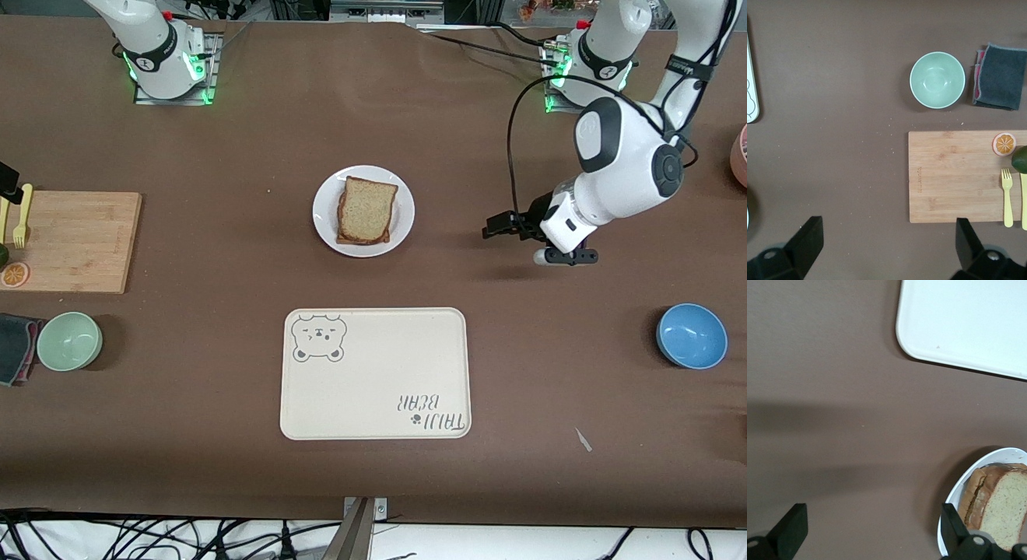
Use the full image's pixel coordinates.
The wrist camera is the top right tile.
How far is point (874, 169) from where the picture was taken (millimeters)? about 577mm
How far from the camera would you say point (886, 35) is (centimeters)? about 53cm
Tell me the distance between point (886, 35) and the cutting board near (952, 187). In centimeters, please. about 40cm
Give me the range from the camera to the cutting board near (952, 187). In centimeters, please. about 55cm
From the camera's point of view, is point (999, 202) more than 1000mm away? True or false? false
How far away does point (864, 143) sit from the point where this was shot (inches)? about 22in
